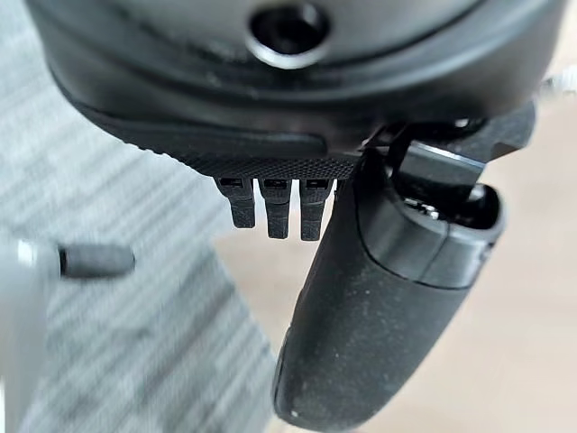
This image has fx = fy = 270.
which nearer the point at (x=457, y=214) vs the point at (x=104, y=261) - the point at (x=457, y=214)
spatial distance the point at (x=132, y=343) to the point at (x=138, y=394) - 10cm
more distant: the point at (x=308, y=105) or the point at (x=132, y=343) - the point at (x=132, y=343)
estimated depth of the point at (x=51, y=207) - 50cm
the point at (x=138, y=394) depth (from camera) - 55cm
